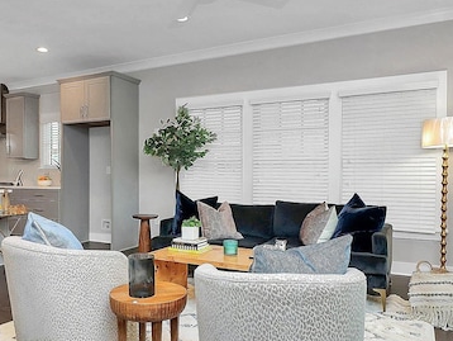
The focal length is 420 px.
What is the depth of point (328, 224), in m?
3.889
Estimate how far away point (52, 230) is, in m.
2.455
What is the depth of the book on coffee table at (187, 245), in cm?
360.9
